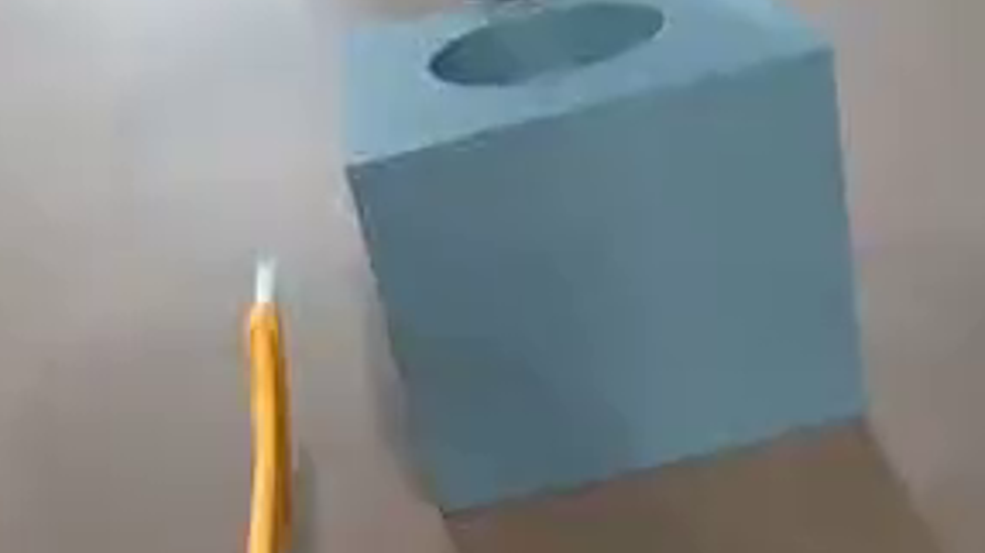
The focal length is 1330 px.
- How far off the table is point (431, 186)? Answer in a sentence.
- Point (431, 186) is 7.4 centimetres above the table.
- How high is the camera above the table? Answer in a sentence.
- The lens's height over the table is 15.7 centimetres.
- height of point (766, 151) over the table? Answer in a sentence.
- Point (766, 151) is 6.4 centimetres above the table.
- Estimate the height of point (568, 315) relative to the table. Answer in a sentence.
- Relative to the table, the height of point (568, 315) is 4.1 centimetres.
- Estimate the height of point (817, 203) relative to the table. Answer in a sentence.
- Relative to the table, the height of point (817, 203) is 5.1 centimetres.
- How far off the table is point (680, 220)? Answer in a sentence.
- Relative to the table, the height of point (680, 220) is 5.5 centimetres.
